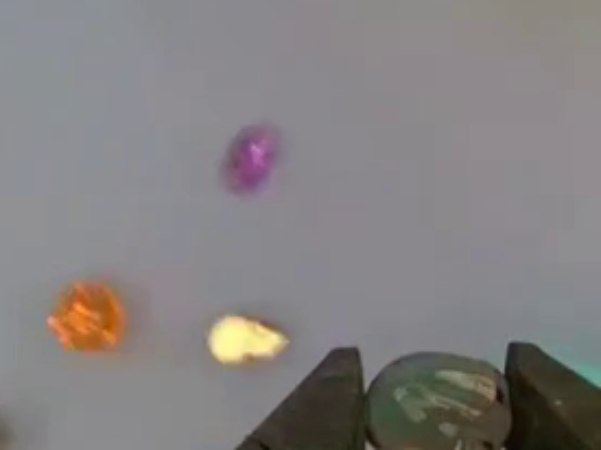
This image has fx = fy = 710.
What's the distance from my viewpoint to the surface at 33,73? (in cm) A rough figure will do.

26 cm.

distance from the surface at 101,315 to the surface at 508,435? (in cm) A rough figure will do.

19 cm.

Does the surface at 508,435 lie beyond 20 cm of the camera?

Nope.

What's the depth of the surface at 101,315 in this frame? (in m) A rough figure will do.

0.25 m.

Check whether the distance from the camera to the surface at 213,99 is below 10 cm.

Nope.

